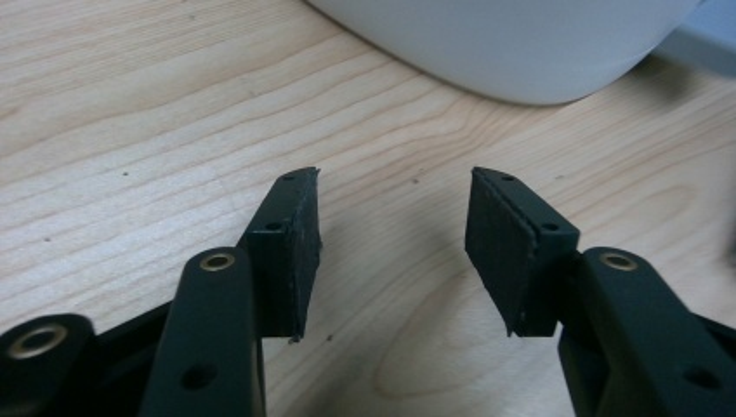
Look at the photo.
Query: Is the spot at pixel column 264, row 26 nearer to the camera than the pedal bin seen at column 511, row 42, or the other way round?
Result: The pedal bin seen at column 511, row 42.
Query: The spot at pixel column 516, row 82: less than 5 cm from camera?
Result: Nope.
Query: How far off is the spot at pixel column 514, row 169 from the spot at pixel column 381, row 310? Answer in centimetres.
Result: 6.8 cm.
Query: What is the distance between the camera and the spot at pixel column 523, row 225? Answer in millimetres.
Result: 75 mm.
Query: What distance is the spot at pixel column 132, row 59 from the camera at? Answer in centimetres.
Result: 13.4 cm.
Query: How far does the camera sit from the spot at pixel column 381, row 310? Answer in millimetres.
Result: 104 mm.
